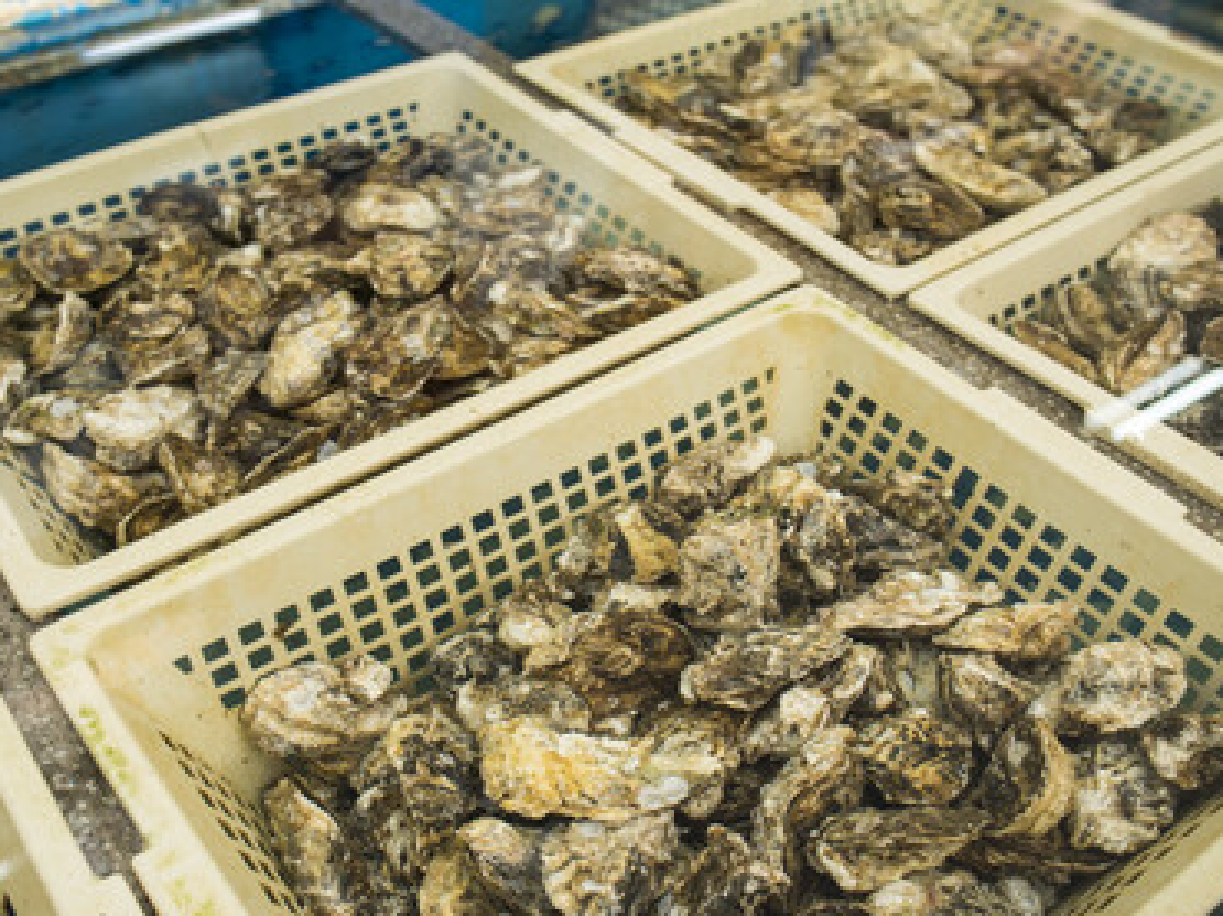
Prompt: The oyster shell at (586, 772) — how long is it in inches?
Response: 4.6 in

